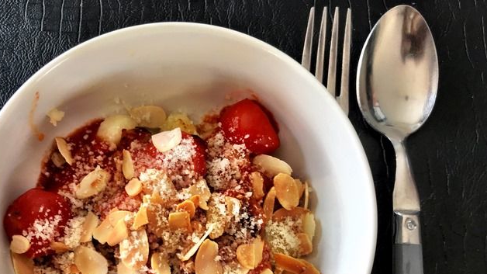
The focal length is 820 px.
To fit around the cherry tomato at <37, 219>, the fingers should spread 3 centimetres.
